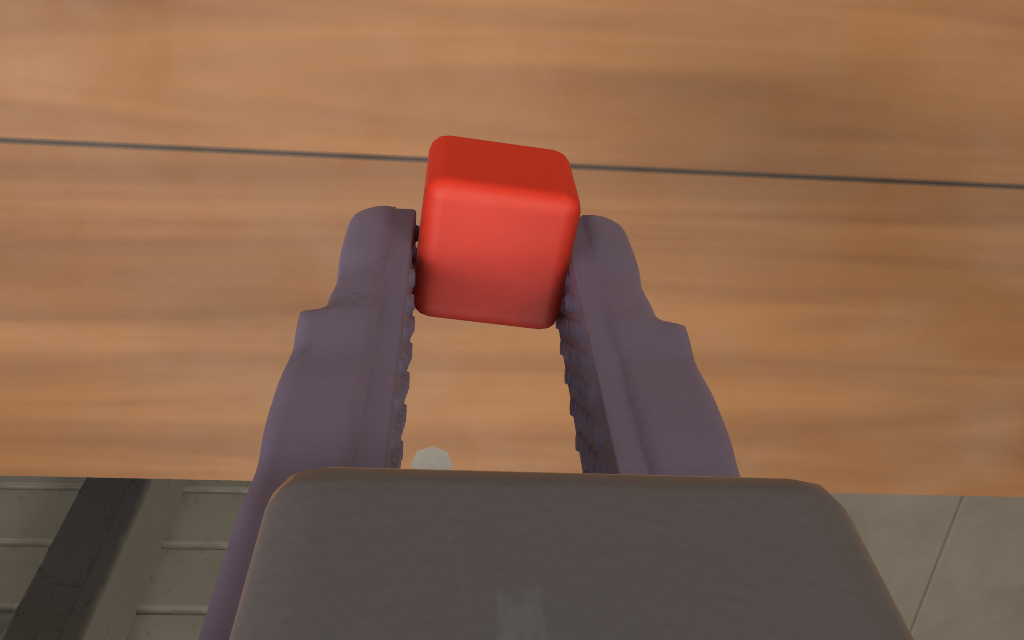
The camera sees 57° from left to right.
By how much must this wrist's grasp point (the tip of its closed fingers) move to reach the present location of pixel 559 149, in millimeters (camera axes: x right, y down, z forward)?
(19, -42, 129)

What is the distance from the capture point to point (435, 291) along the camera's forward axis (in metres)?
0.15

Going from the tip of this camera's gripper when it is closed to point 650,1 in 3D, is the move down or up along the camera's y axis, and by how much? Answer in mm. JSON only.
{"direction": "up", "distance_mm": 81}

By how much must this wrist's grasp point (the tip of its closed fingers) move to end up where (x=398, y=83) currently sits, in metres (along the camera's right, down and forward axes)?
(-0.030, -0.059, 0.116)

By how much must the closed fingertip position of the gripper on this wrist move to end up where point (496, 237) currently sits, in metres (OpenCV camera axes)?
(0.002, -0.001, -0.024)

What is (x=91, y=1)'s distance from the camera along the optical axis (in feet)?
0.88

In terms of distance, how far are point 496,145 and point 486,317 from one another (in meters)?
0.03

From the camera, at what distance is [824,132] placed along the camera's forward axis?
29.8 centimetres

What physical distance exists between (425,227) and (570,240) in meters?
0.02

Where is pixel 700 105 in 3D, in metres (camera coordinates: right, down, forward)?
(0.058, -0.066, 0.292)

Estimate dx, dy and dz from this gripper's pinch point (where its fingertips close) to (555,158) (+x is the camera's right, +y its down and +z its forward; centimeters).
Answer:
(1.2, -1.5, -1.2)

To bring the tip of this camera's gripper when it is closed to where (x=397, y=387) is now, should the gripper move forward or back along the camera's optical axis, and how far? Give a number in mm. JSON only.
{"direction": "back", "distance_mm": 48}

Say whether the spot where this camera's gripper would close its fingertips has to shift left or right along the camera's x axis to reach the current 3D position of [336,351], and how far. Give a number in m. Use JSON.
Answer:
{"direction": "left", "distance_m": 0.018}

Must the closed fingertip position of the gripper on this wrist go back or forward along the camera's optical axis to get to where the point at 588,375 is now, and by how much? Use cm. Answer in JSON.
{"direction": "back", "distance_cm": 4.1}

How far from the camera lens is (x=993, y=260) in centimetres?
32.4

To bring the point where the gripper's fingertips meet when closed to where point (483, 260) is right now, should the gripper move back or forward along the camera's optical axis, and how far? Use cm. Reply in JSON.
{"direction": "back", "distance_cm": 2.2}

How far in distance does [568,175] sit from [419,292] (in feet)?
0.10

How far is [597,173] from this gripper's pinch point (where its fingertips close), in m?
0.14

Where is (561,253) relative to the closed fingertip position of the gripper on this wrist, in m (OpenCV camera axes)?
(0.012, 0.001, -0.022)

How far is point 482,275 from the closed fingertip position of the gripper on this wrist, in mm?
21
